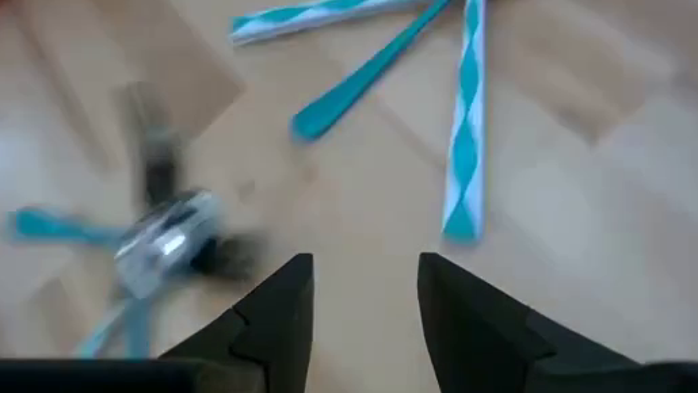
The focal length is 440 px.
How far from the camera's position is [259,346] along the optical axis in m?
0.062

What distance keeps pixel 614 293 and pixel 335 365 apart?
105 millimetres

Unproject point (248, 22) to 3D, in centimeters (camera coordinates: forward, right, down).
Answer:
(24.3, -5.6, -9.7)

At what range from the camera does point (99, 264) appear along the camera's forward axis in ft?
0.773

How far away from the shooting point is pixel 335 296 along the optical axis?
0.186 m

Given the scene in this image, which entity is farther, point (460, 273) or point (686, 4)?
point (686, 4)

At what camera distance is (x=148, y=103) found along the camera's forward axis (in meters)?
0.262

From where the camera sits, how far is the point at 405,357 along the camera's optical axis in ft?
0.557

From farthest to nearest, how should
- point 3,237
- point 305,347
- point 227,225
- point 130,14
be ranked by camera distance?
point 130,14 > point 3,237 > point 227,225 > point 305,347

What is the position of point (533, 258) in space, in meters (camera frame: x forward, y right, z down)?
(0.166, 0.068, 0.023)

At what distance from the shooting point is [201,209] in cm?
21.7

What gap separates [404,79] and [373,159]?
42 mm

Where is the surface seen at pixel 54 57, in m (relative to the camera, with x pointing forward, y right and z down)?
(0.311, -0.217, -0.102)

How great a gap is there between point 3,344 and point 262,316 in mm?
259

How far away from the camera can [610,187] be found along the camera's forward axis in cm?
16.5

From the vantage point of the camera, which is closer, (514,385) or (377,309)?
(514,385)

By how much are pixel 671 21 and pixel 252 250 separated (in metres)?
0.197

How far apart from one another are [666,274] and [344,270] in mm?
114

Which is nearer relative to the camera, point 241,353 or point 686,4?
point 241,353

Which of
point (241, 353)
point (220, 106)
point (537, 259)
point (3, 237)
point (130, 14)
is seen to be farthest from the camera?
point (130, 14)

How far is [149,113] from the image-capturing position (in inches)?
10.21

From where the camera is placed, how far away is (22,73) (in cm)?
31.9

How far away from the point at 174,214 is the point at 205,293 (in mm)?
41
